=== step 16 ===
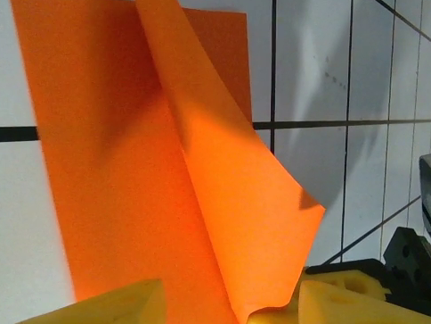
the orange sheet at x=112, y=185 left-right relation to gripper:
Left.
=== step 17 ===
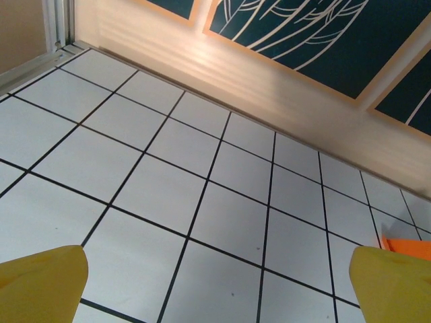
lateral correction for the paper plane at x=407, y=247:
Right.
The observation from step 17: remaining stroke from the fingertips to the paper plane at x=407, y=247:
23.6 cm.
